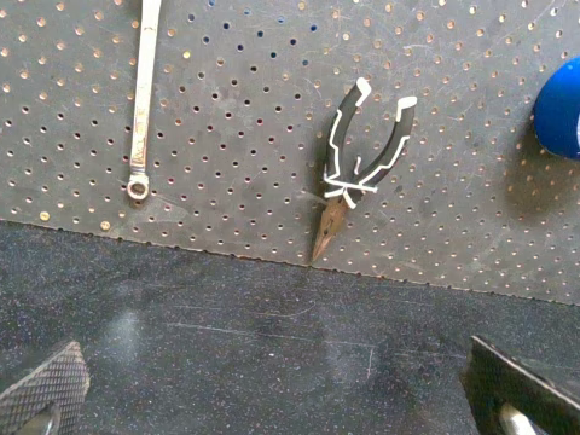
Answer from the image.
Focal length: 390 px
> State the distance between the gripper fingertips and the pegboard @ (497, 218).
Approximately 36.2 cm.
> If the end effector should aim straight at the blue tape roll @ (572, 90), what in-plane move is needed?
Right: 22.5 cm, up: 2.8 cm.
> Is the gap between the fingertips and the pliers @ (349, 181) smaller than 18 cm? Write 1 for yes and 0 for no.
0
> How much more forward travel do the fingers need to be level with the blue tape roll @ (572, 90)?
Approximately 26.2 cm.
